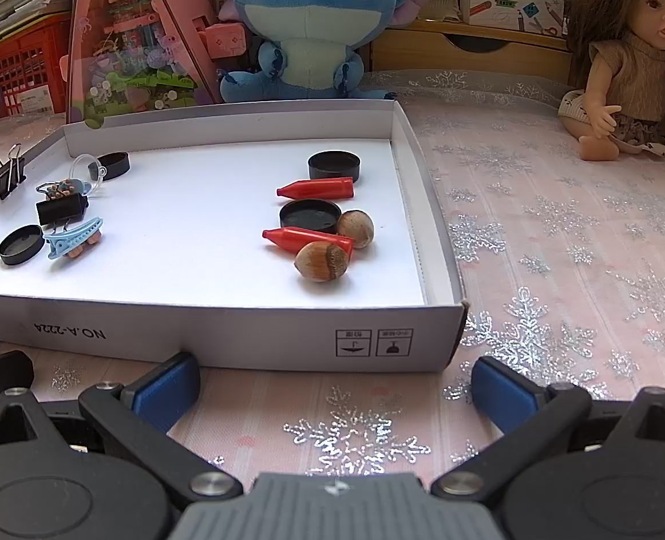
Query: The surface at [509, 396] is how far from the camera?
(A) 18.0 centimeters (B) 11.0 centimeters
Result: B
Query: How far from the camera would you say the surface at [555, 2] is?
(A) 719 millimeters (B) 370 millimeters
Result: B
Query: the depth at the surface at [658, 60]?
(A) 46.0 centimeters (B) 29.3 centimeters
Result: B
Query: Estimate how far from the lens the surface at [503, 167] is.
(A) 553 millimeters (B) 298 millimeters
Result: B
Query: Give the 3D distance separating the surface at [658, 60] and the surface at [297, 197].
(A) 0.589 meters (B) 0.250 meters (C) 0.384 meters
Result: C
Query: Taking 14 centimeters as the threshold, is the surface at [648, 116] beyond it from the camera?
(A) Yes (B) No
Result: A
